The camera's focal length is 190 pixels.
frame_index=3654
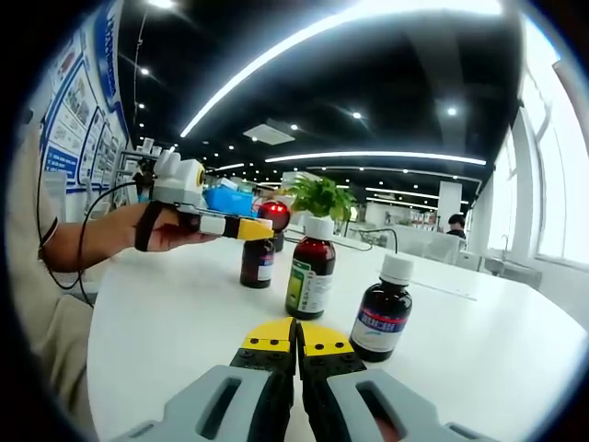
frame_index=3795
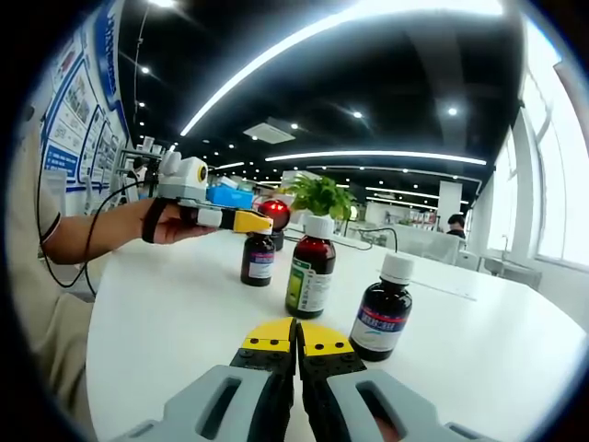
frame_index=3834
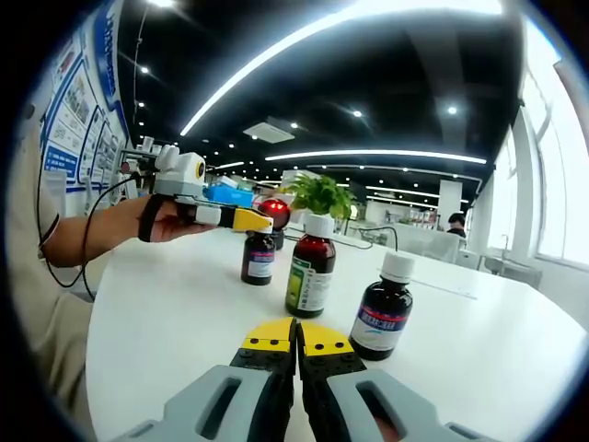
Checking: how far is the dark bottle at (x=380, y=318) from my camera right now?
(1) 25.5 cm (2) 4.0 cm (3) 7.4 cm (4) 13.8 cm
4
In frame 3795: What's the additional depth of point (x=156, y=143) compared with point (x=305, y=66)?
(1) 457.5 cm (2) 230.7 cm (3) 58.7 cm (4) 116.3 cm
2
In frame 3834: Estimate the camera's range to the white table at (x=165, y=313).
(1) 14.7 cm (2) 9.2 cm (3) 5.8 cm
1
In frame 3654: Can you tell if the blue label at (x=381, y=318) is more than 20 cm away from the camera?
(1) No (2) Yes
1
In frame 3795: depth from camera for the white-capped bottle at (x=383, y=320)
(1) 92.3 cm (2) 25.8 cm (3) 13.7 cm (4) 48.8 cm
3
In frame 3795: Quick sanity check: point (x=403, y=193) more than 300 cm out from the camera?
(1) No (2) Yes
2
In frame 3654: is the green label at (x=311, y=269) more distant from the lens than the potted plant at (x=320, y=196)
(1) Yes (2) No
2
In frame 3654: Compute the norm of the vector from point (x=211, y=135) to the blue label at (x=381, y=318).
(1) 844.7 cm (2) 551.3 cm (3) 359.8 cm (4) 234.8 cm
2
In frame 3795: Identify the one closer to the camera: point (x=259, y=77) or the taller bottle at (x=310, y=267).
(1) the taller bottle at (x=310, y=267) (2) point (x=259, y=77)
1
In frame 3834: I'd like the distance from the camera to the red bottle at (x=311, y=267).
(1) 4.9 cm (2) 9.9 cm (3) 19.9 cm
3
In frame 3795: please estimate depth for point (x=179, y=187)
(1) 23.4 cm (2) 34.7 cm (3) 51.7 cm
1
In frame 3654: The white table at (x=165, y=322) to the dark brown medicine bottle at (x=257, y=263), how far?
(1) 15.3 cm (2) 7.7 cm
1
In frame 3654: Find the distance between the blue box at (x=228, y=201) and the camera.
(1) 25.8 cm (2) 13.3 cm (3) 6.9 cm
1
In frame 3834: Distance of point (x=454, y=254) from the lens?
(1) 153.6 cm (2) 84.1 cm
2
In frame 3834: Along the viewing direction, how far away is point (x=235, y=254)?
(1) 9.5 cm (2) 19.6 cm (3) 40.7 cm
3
